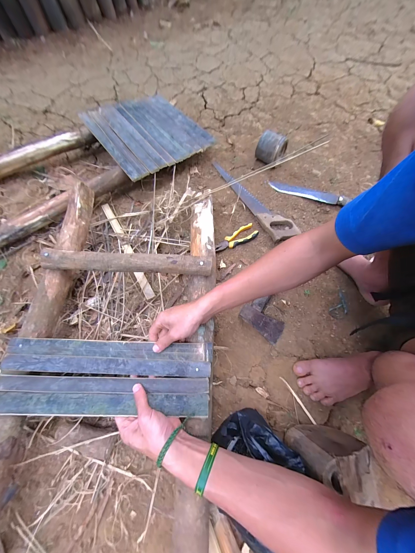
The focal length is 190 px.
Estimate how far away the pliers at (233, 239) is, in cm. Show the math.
Edge pixels: (215, 251), (257, 230)
Actual span across the view ≈ 15.1 cm
Span in pixels = √((257 - 215)² + (251 - 230)²) = 47 px
Depth = focal length × actual span / span in pixels = 190 × 15.1 / 47 = 61.0 cm
